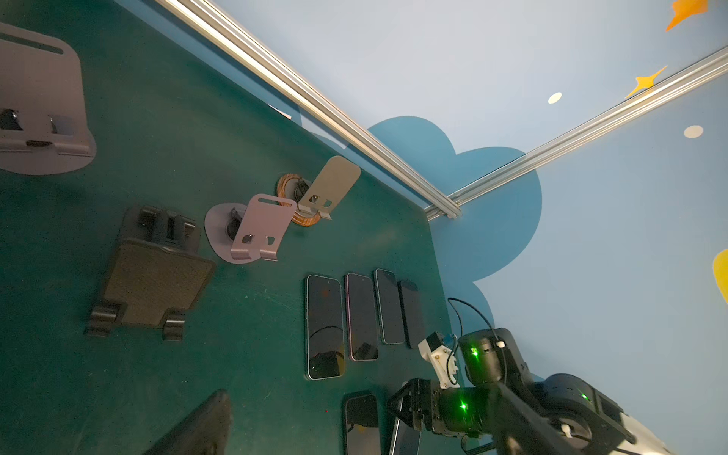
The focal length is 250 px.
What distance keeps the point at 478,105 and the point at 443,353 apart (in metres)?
0.481

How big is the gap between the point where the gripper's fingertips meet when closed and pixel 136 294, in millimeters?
217

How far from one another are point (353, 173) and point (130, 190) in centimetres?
26.5

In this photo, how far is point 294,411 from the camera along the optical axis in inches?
12.96

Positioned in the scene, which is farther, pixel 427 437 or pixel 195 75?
pixel 427 437

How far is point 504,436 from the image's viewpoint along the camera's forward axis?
0.082m

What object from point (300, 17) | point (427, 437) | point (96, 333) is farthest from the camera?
point (427, 437)

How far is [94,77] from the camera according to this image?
288mm

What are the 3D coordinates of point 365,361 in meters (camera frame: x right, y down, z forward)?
(0.012, 0.181, 0.447)

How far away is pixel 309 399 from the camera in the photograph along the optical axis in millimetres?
351

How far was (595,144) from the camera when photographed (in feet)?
2.054

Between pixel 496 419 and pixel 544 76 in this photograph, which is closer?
pixel 496 419

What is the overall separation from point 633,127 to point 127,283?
37.35 inches

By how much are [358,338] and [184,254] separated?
1.034ft

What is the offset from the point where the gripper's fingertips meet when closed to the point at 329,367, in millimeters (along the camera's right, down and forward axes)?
(-43, 113, 292)

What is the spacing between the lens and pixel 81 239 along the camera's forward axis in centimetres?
23.6

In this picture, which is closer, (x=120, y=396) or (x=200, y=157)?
(x=120, y=396)

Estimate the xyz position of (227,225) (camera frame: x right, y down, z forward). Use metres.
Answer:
(-0.173, -0.032, 0.336)

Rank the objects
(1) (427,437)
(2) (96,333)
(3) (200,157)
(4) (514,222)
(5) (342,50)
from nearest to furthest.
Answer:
(2) (96,333), (3) (200,157), (5) (342,50), (1) (427,437), (4) (514,222)

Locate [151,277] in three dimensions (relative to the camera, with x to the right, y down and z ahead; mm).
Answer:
(-166, 19, 205)

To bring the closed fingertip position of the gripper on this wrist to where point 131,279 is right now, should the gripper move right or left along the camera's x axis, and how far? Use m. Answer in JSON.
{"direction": "left", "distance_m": 0.177}

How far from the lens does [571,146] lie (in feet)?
2.113

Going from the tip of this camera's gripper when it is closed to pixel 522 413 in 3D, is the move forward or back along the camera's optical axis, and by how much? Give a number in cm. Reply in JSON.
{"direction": "back", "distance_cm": 1.7}

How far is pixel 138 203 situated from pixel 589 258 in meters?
0.841

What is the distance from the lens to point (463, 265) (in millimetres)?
769

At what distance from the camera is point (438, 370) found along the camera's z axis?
1.383 feet

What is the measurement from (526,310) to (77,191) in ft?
2.724
